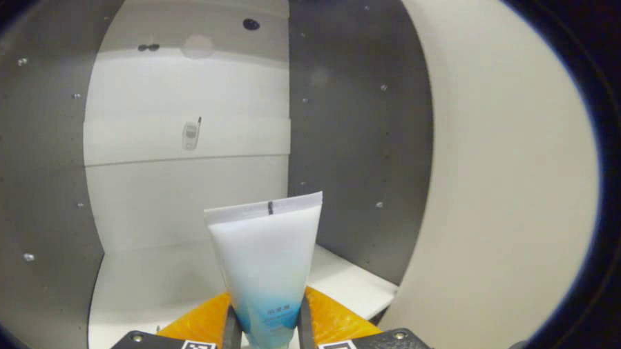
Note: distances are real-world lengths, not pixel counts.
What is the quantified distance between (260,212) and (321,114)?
296 mm

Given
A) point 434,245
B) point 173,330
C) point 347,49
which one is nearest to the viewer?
point 173,330

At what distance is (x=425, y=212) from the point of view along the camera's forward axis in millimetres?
219

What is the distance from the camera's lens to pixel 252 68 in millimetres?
364

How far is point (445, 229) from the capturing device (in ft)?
0.643

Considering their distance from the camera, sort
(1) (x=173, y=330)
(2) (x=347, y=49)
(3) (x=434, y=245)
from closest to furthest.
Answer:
1. (1) (x=173, y=330)
2. (3) (x=434, y=245)
3. (2) (x=347, y=49)

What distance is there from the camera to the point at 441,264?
0.194 meters

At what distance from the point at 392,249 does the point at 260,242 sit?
231mm

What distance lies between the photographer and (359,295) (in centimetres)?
22.7

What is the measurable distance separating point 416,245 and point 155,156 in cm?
39.1

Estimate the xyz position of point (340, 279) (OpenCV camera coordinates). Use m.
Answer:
(0.046, 0.157, 0.263)

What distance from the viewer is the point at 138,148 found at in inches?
10.32

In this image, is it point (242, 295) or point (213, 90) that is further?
point (213, 90)

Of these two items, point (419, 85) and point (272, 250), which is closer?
point (272, 250)

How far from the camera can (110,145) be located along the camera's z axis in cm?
22.9

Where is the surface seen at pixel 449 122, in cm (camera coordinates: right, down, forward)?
(14.5, -6.1, 18.9)

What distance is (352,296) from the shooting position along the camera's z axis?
0.227 metres

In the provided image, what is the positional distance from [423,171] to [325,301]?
183 mm

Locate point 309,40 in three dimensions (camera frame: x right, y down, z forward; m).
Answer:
(0.013, -0.283, 0.342)

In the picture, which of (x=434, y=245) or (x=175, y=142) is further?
(x=175, y=142)

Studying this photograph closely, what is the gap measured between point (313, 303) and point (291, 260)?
0.160ft

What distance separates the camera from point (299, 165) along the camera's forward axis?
40.2 centimetres

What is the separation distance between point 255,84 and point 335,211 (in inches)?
11.57
